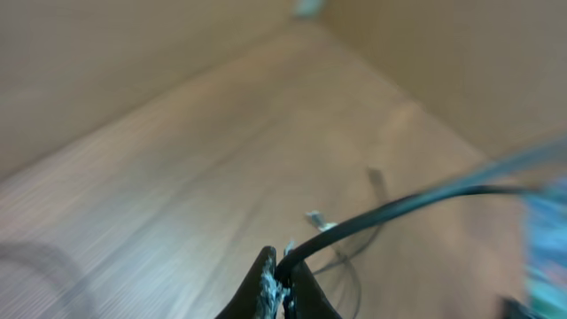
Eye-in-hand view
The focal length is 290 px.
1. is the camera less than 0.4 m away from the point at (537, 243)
no
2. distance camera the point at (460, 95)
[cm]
76.7
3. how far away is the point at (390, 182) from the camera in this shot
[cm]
61.2
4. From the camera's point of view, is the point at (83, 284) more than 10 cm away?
yes
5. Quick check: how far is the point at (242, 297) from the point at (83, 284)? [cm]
36.9
